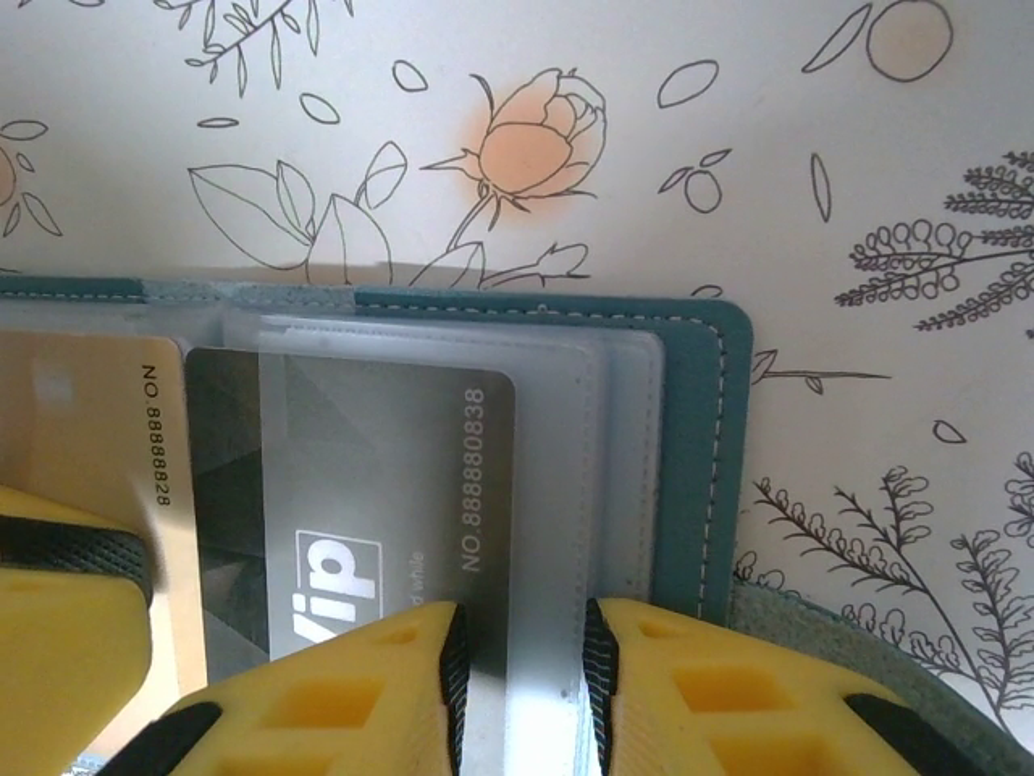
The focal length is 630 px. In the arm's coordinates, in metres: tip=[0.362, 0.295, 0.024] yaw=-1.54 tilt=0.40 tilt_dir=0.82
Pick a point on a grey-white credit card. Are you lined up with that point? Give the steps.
Grey-white credit card: pixel (374, 455)
Spot straight below the gripper: (529, 628)
Offset right in the image ~ -0.022 m
Offset up in the image ~ 0.026 m
Image right, in the arm's axes = (cos(yaw), sin(yaw)) = (cos(-1.54), sin(-1.54)) = (0.031, -1.000)
Image up, in the arm's axes = (-sin(yaw), cos(yaw)) = (1.000, 0.031)
Move = offset right * image right + offset up * image up = -0.022 * (0.031, -1.000) + 0.026 * (1.000, 0.031) = (0.025, 0.023) m
Target = tip + move = (0.362, 0.295) + (0.025, 0.023) = (0.387, 0.318) m
Distance to move = sqrt(0.025**2 + 0.023**2) = 0.034 m
Lined up (within 0.02 m)? 0.034 >= 0.02, so no
